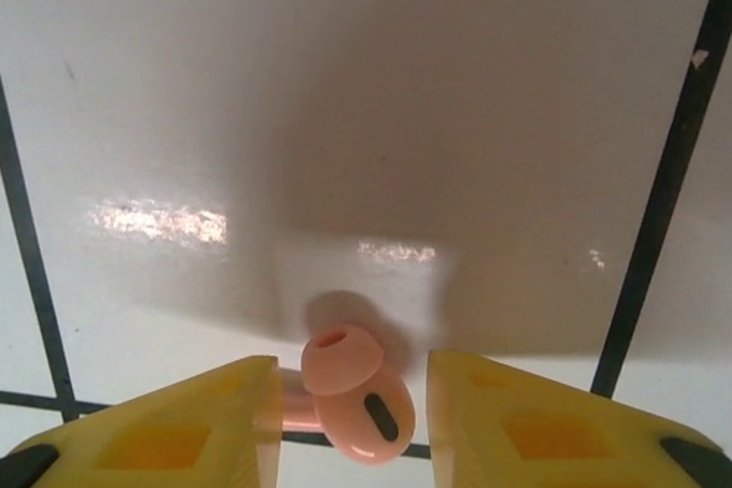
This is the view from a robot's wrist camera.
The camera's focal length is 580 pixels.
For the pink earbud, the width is 1.9 cm.
